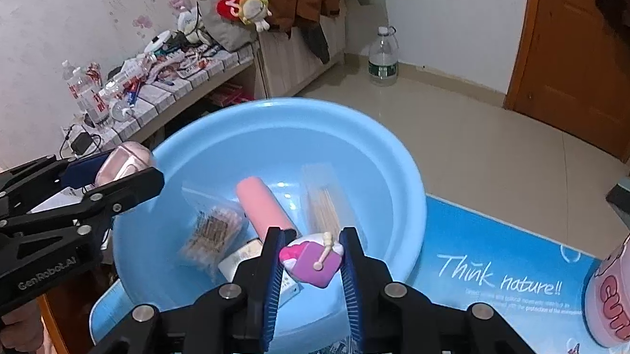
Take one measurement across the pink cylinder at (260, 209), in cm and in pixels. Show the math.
Real span: about 3.5 cm
Endpoints: (248, 217), (276, 199)
Span in the image = sqrt((276 - 248)^2 + (217 - 199)^2) = 33 px
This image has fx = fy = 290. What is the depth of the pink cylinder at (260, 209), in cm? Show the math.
Distance from the camera = focal length * real span / span in the image = 290 * 3.5 / 33 = 30.8 cm
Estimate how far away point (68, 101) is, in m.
0.837
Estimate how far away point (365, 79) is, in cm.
158.4
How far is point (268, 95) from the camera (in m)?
1.273
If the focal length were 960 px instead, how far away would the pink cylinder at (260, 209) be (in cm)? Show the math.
Distance from the camera = focal length * real span / span in the image = 960 * 3.5 / 33 = 101.8 cm
